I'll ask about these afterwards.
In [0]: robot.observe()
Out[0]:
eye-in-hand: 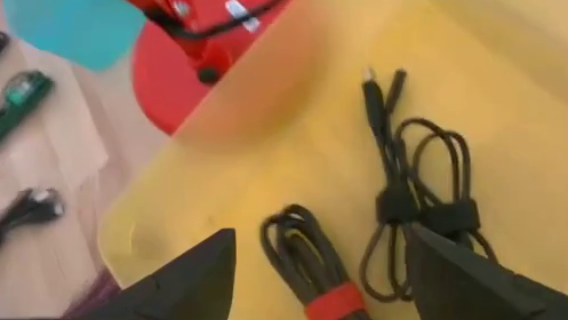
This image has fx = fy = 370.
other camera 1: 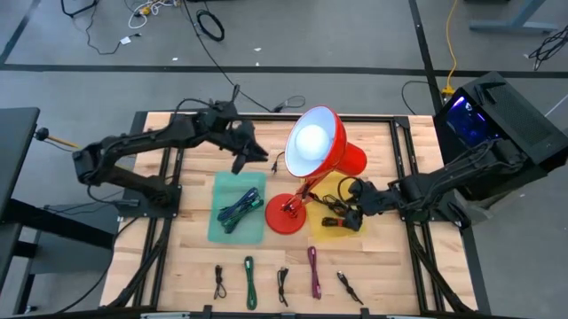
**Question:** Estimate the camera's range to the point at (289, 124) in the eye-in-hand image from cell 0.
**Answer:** about 238 mm

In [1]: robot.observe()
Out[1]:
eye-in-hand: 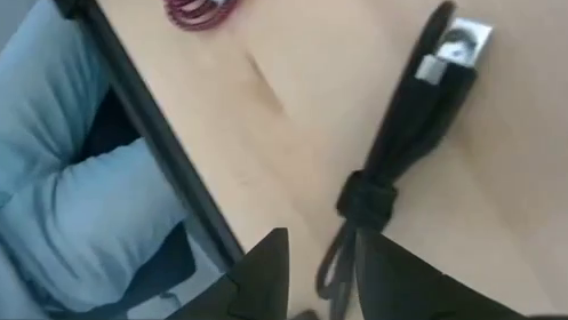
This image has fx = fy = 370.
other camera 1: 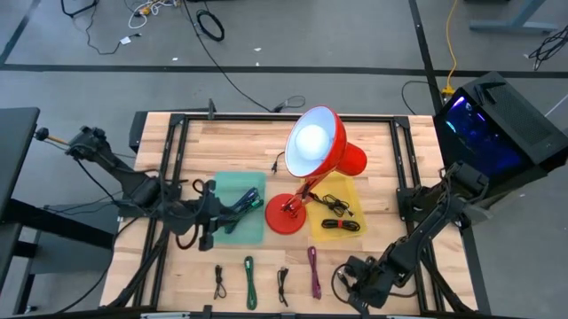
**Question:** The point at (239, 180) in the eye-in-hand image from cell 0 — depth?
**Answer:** about 238 mm

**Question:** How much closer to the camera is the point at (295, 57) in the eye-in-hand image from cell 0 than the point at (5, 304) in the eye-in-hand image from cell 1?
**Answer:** 342 mm

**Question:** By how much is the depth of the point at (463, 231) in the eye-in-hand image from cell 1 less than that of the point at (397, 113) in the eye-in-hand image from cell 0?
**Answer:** 96 mm

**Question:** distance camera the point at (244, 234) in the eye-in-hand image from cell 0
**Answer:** about 224 mm

